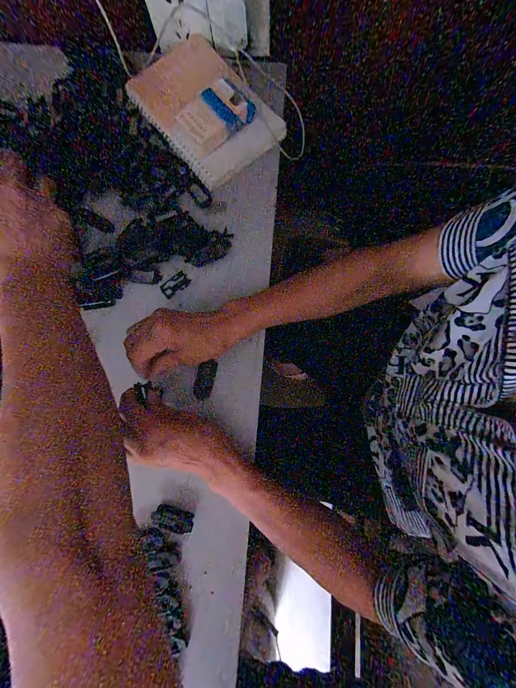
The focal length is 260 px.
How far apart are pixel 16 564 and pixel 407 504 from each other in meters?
0.30

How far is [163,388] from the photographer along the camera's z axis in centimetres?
31.5

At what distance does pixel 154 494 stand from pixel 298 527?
179 millimetres

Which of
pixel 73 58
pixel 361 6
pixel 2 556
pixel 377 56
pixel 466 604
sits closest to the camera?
pixel 2 556

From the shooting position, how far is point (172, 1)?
36.6cm

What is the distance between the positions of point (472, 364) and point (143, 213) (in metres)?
0.43

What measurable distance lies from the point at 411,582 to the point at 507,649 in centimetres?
6.6

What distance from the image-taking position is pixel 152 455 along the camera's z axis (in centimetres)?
27.0

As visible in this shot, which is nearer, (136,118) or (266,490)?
(266,490)

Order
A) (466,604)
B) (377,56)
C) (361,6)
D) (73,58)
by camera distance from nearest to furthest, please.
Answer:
(466,604) < (361,6) < (377,56) < (73,58)

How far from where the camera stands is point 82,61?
357 millimetres

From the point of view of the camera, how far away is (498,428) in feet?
0.64

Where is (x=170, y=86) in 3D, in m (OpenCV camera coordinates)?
(-0.131, -0.384, 0.394)

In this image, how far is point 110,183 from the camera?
0.37 metres

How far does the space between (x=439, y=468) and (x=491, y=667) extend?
0.12 meters

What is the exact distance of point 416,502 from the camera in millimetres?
241

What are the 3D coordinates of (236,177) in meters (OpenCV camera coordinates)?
(-0.031, -0.237, 0.377)

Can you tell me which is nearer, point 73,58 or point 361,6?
point 361,6

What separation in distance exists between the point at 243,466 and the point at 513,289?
0.29 metres

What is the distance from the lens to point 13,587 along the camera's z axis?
160 mm

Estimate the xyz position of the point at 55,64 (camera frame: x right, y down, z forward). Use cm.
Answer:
(-26.9, -37.0, 35.0)

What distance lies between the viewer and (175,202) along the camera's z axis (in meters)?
0.38

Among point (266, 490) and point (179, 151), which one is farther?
point (179, 151)
